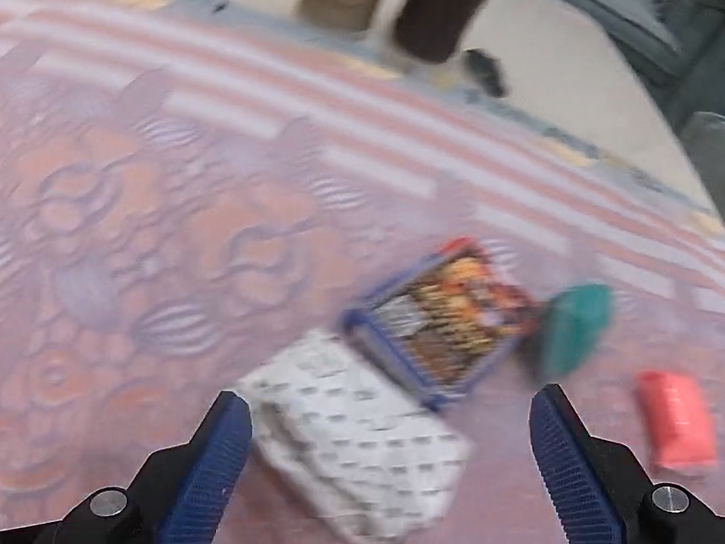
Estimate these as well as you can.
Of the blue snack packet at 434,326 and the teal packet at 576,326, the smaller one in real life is the teal packet.
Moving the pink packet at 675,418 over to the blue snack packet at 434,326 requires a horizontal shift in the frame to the left.
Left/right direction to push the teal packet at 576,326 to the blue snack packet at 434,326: left.
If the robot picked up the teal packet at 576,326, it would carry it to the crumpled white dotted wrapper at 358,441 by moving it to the left in the frame.
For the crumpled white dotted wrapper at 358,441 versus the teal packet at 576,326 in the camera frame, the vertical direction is down.
